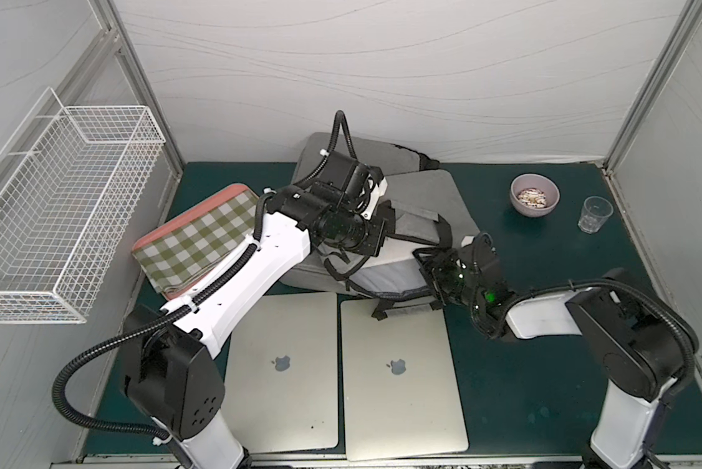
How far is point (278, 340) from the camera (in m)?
0.916
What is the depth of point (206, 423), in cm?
48.7
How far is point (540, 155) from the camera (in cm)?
124.9
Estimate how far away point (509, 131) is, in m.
1.199
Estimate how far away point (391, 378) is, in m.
0.869
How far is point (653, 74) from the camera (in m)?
1.051
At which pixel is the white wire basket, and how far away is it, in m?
(35, 237), 0.697 m
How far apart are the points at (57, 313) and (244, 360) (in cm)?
37.9
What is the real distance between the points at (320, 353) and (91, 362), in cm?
52.5
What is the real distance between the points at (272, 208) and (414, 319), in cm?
46.6
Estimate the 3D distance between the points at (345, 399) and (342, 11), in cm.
75.7
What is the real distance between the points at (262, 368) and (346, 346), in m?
0.167
